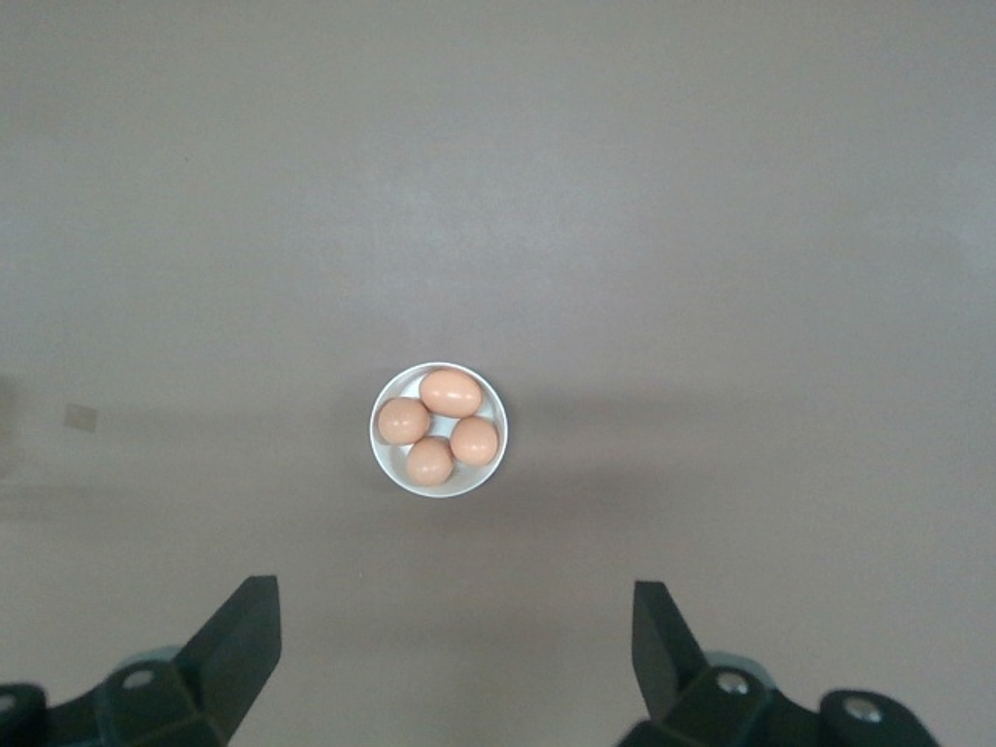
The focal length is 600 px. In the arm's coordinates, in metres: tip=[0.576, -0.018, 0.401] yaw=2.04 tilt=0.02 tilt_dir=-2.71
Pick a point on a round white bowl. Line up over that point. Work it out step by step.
Round white bowl: at (438, 428)
Spot straight below the gripper: (485, 401)
Gap right in the picture ≈ -0.045 m
Gap up in the picture ≈ -0.024 m
Picture right, in the arm's axes = (cos(yaw), sin(yaw)) = (cos(2.04), sin(2.04)) = (-0.452, 0.892)
Picture up, in the arm's axes = (-sin(yaw), cos(yaw)) = (-0.892, -0.452)
Move = gap right × picture right + gap up × picture up = -0.045 × (-0.452, 0.892) + (-0.024) × (-0.892, -0.452) = (0.042, -0.029) m
New position = tip + move = (0.576, -0.018) + (0.042, -0.029) = (0.618, -0.047) m
Distance to move = √(0.042² + (-0.029)²) = 0.051 m
Lined up before moving (within 0.02 m)? 0.051 ≥ 0.02, so no
